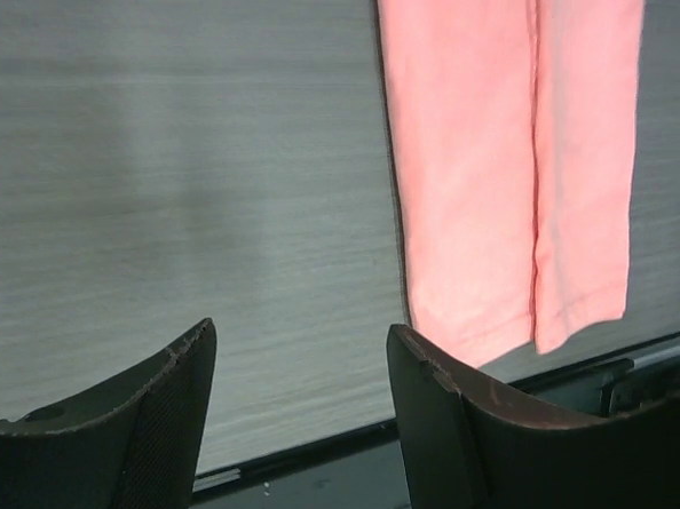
What advance is still needed to bring the fingertips level with the pink fabric at x=513, y=92? Give it in cm. Round it. Answer in JSON.
=> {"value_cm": 20}
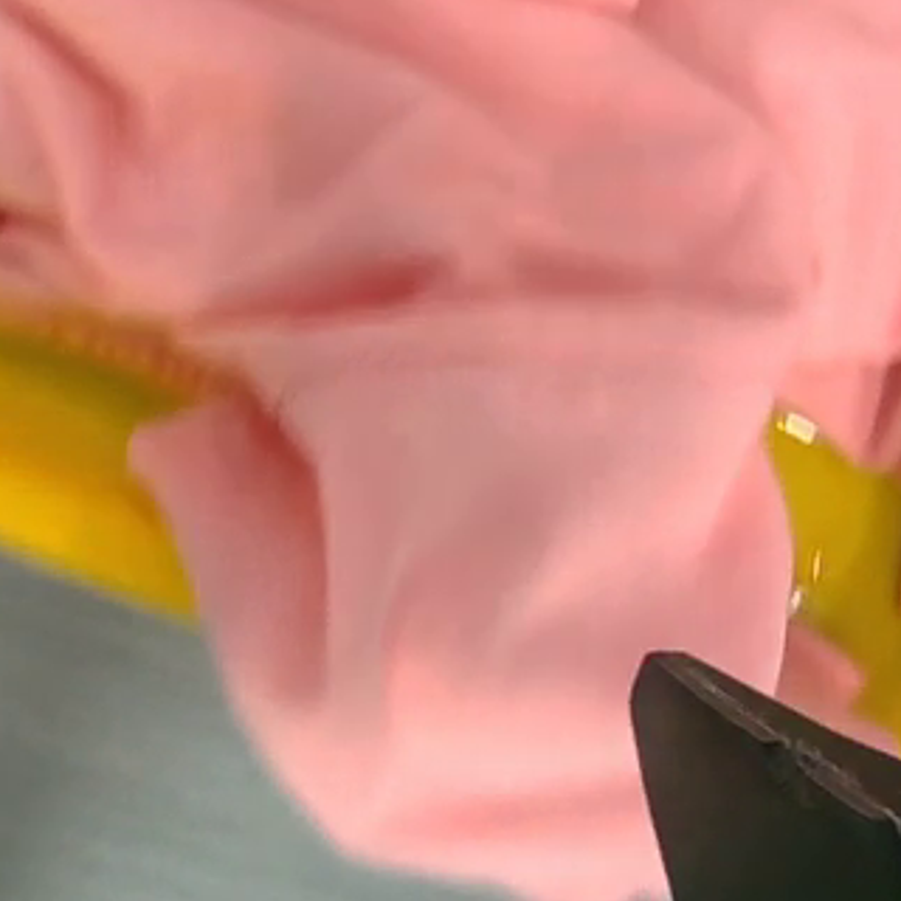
What advance is still needed to bring the fingertips level with the pink cloth at x=544, y=164? Give it in cm. Round it. Answer in JSON.
=> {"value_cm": 8}
